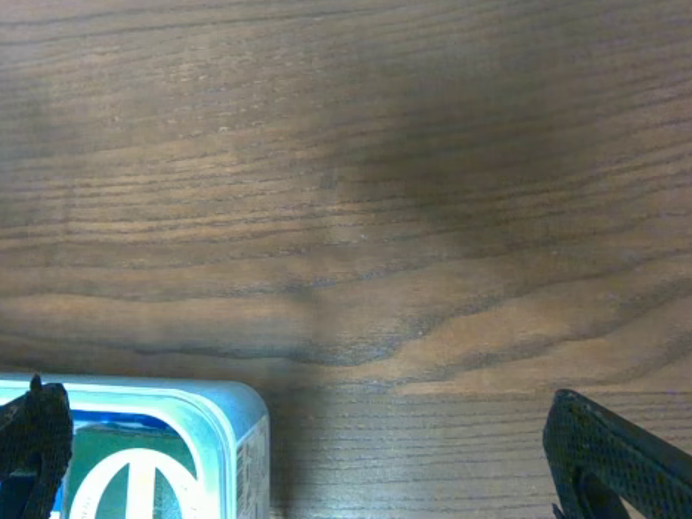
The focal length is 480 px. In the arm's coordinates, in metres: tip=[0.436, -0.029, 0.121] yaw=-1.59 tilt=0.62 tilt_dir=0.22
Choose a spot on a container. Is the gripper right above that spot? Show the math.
Container: pixel (172, 439)
Going straight down, the gripper lands at: (355, 374)
Gap right in the picture ~ -0.064 m
Gap up in the picture ~ -0.020 m
Picture right, in the arm's axes = (cos(yaw), sin(yaw)) = (cos(-1.59), sin(-1.59)) = (-0.019, -1.000)
Picture up, in the arm's axes = (-sin(yaw), cos(yaw)) = (1.000, -0.019)
Move = gap right * picture right + gap up * picture up = -0.064 * (-0.019, -1.000) + (-0.020) * (1.000, -0.019) = (-0.019, 0.064) m
Goal = tip + move = (0.436, -0.029) + (-0.019, 0.064) = (0.417, 0.035) m
Length of the move = sqrt((-0.019)**2 + 0.064**2) = 0.067 m
Lined up (within 0.02 m)? 0.067 >= 0.02, so no
